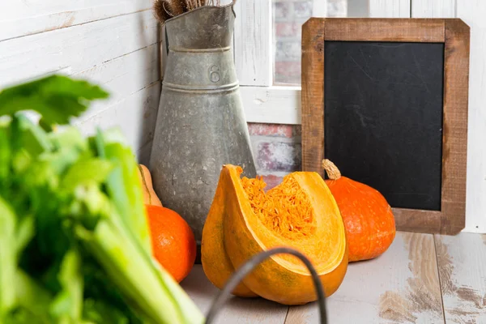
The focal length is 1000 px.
Prompt: Which one is more in the foreground, the orange pumpkin near 272,228 or the blackboard near 392,112?
Response: The closer one is the orange pumpkin.

Prompt: Which one is more in the foreground, the spot at 56,202 or the small orange pumpkin near 361,215?
Response: The closer one is the spot at 56,202.

Prompt: Which one is more in the foreground, the spot at 340,259 or the spot at 462,171?
Response: The closer one is the spot at 340,259.

Prompt: depth from camera for the wooden frame of blackboard near 450,104
Response: About 1.73 m.

